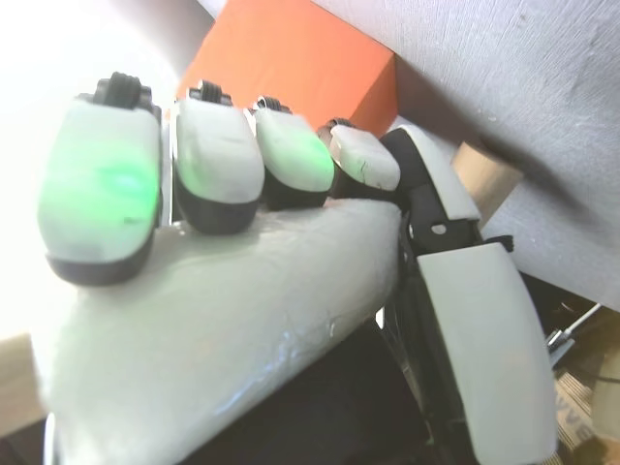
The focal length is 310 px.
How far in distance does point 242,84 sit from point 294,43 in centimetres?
3.4

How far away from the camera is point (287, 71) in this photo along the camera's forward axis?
0.511ft

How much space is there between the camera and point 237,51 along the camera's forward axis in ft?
0.530

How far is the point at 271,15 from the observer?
153 millimetres

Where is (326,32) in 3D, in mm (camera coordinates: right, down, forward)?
(8, -107, 148)

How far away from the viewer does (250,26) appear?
0.158 m

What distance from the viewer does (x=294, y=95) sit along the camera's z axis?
15.6 cm

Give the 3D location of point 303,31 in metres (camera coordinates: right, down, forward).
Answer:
(-0.004, -0.109, 0.150)

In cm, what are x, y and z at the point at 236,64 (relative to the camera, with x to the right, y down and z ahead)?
(-4.0, -10.0, 16.3)

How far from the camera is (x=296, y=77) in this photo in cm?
15.5

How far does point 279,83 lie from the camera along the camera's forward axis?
158 mm

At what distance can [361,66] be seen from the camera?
147 millimetres

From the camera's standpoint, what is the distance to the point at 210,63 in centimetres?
16.7
